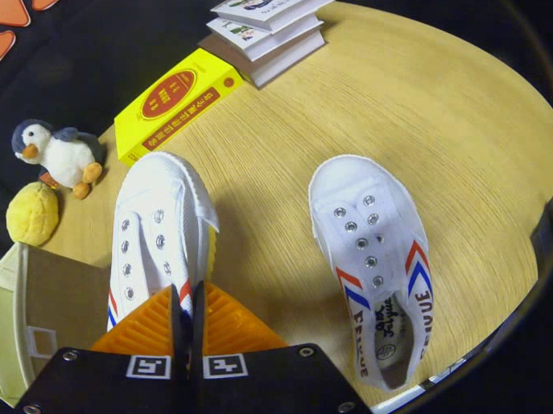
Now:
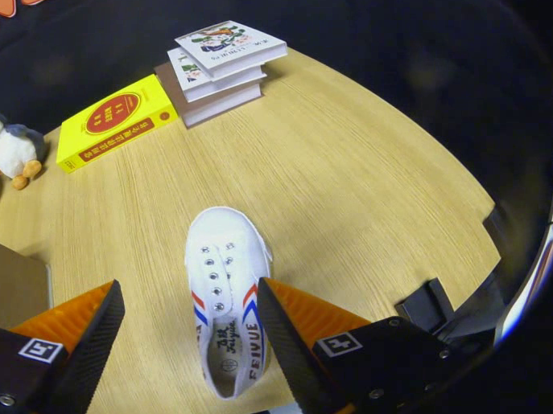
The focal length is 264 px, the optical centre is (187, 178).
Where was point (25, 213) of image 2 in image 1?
[93, 222]
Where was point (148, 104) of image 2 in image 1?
[206, 74]
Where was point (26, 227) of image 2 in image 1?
[97, 237]
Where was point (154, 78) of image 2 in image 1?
[202, 51]
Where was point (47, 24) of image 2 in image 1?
[68, 25]
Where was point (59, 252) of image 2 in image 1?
hidden
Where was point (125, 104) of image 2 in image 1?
[180, 81]
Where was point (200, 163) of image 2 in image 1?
[289, 120]
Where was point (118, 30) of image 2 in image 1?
[146, 16]
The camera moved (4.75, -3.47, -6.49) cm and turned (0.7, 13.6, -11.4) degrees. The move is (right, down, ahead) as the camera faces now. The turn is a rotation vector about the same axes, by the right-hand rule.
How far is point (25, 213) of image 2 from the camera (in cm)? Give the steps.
Same point in image 1: (93, 222)
Lens distortion: too large to triangulate
Depth ≈ 47.8 cm
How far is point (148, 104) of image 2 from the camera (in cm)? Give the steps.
Same point in image 1: (206, 74)
Lens distortion: too large to triangulate
Depth ≈ 49.3 cm
